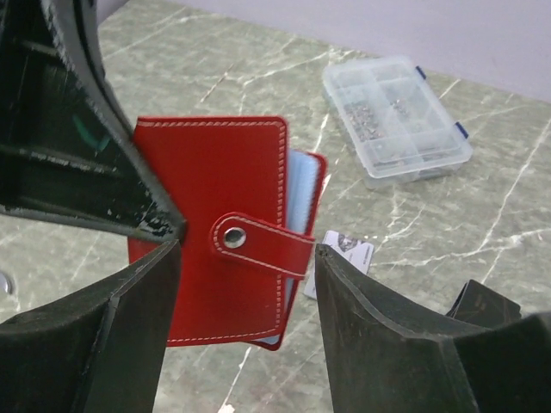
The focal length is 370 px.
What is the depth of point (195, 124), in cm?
15.7
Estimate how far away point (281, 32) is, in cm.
66.9
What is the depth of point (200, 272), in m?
0.17
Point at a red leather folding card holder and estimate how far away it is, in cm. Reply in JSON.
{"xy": [216, 157], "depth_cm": 16.1}
